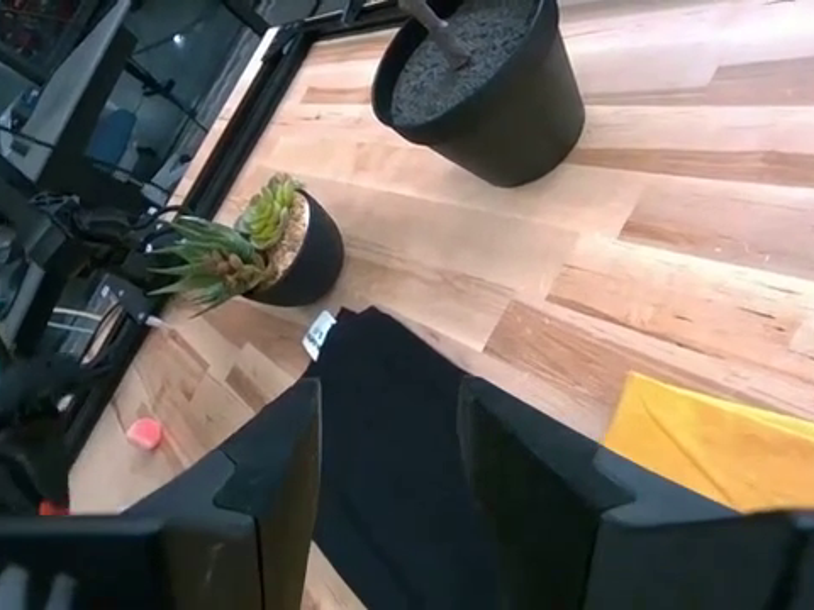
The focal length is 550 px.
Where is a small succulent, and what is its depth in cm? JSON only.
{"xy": [263, 219], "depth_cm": 44.9}
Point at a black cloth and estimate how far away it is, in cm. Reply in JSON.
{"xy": [404, 539], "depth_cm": 31.0}
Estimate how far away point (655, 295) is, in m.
0.282
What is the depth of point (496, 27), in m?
0.326
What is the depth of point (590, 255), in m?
0.317
